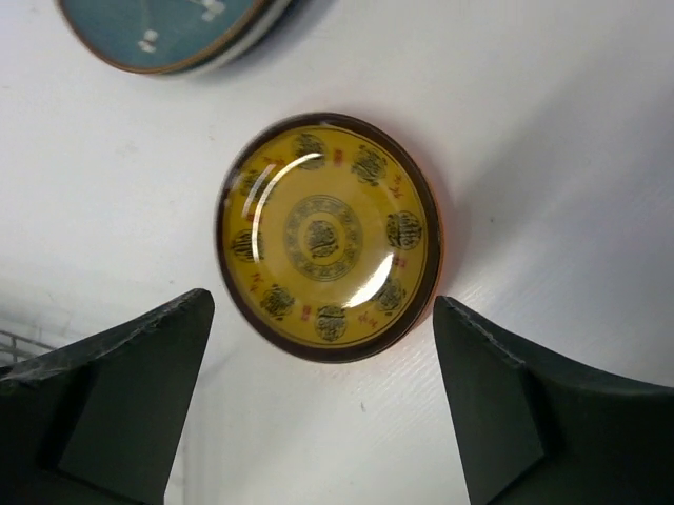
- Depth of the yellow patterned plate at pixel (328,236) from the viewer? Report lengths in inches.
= 10.4
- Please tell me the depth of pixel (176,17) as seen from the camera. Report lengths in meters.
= 0.263
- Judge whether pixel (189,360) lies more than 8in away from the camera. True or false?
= False
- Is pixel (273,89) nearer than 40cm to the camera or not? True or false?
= True
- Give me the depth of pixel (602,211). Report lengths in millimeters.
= 205
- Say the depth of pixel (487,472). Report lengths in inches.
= 3.8
